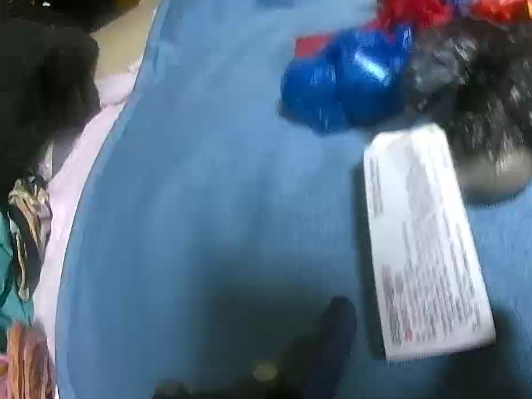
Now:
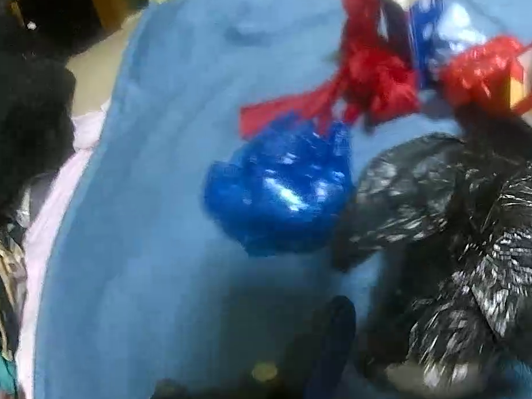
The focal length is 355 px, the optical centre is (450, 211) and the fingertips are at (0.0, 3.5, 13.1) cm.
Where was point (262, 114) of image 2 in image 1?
[317, 41]
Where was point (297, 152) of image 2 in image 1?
[376, 41]
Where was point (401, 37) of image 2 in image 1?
out of view
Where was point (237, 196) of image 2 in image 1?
[325, 75]
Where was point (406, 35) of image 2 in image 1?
out of view
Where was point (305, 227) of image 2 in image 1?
[382, 92]
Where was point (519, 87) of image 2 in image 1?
out of view
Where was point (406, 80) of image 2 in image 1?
[444, 13]
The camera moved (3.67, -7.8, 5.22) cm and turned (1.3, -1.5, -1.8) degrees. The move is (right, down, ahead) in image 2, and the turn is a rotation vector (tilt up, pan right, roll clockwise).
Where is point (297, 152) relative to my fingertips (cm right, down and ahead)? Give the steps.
In image 1: (376, 41)
Lens distortion: too large to triangulate
Estimated depth ~ 16.8 cm
Right of the camera ~ -7.8 cm
Down from the camera ~ -3.0 cm
From the fingertips = (right, down, depth) - fingertips = (-7.8, -3.0, 16.8) - (0.0, 3.5, 13.1) = (-7.8, -6.5, 3.7) cm
If I closed now, would that point be between the fingertips? no
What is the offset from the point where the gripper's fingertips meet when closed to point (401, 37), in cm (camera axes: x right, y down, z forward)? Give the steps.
In image 1: out of view, so can't triangulate
Estimated depth ~ 21.0 cm
Right of the camera ~ -3.2 cm
Down from the camera ~ -11.4 cm
From the fingertips = (right, down, depth) - fingertips = (-3.2, -11.4, 21.0) - (0.0, 3.5, 13.1) = (-3.2, -14.9, 7.9) cm
If I closed now, would that point be between the fingertips? no
